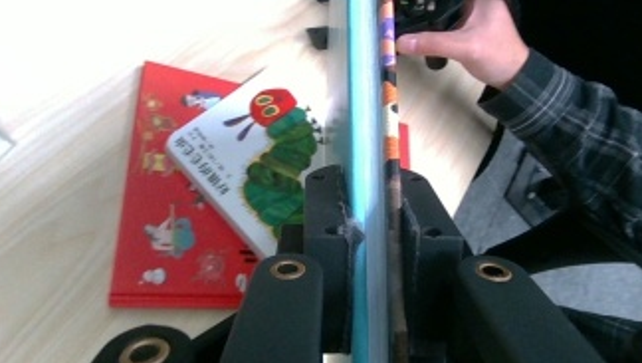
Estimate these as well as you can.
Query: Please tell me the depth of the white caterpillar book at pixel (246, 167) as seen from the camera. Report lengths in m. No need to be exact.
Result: Approximately 0.32 m.
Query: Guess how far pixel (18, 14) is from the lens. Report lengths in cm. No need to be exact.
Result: The depth is 29 cm.
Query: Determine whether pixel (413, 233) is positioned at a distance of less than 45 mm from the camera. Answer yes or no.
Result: No
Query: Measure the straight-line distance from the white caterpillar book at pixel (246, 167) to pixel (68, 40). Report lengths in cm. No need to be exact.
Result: Straight line: 16 cm.
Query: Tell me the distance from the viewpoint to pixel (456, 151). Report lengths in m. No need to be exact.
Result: About 0.46 m.
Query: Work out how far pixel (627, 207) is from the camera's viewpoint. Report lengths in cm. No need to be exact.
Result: 40 cm from the camera.
